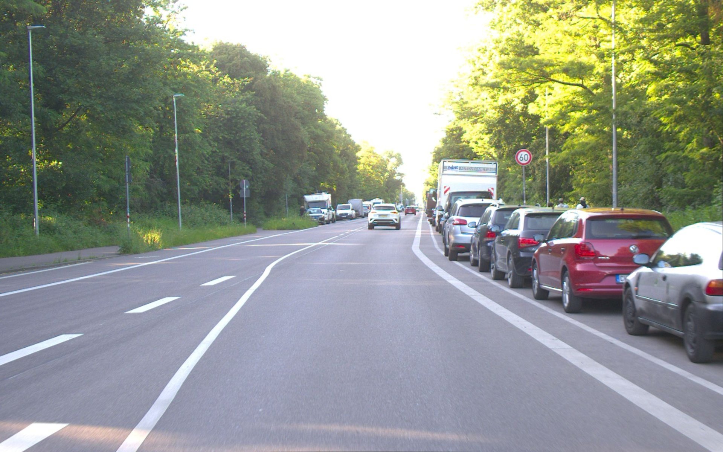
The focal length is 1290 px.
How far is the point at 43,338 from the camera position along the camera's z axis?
577 inches

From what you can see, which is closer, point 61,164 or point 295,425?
point 295,425

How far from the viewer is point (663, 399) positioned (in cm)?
1012

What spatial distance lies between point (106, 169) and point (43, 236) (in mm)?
11923

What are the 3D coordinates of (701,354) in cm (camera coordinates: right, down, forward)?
(328, 126, 1236)

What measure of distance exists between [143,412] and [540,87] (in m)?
53.7

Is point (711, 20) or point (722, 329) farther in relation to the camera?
point (711, 20)

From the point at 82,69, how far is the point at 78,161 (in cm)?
576

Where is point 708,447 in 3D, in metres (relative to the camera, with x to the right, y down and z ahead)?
(2.23, 1.43, 8.22)

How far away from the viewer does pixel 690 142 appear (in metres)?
43.6

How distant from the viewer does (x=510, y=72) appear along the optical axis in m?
72.8

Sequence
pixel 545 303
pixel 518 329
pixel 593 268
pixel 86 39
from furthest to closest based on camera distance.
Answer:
pixel 86 39
pixel 545 303
pixel 593 268
pixel 518 329

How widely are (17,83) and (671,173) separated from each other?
24918mm

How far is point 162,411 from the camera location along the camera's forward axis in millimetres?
9378

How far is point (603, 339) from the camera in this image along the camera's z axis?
14.3 m

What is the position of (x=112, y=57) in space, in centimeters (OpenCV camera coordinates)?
(-1097, -726, 5742)

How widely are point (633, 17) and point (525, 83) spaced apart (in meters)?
16.9

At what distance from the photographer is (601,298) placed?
17.7m

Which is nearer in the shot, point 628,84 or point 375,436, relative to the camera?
point 375,436

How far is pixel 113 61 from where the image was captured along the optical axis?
56692mm

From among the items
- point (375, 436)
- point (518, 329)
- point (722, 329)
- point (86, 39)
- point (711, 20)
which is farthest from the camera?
point (86, 39)

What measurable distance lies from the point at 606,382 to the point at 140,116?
5276 centimetres

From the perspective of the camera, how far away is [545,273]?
20.3 m
